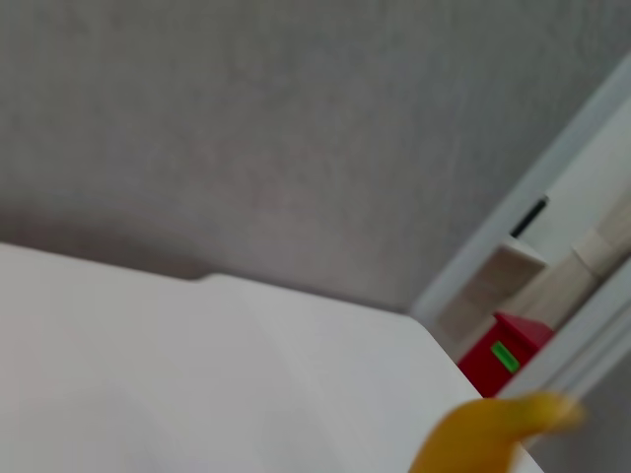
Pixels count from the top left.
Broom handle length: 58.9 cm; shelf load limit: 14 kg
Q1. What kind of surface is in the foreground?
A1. It is a plain white, flat surface, like a tabletop.

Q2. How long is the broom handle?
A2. The broom handle is 58.9 cm long.

Q3. Can you tell me whether the surface at (x=540, y=378) or the red box seen at (x=503, y=356) is closer to the camera?
A3. the surface at (x=540, y=378)

Q4. Which is nearer to us in this shot, the surface at (x=101, y=283) or the surface at (x=134, y=452)?
A4. the surface at (x=134, y=452)

Q5. what depth is the surface at (x=452, y=72) at
A5. about 0.560 m

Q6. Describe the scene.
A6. A plain white surface fills the lower part of the view, with a mottled grey area behind it. On the right, beyond a pale frame, there is a red box-like object with a green patch, along with some beige items. A blurry orange-yellow shape pokes in at the bottom edge.

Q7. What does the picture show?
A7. A blurry, tilted view of a white surface against a grey background, with a red object at the right and an orange-yellow shape at the bottom.

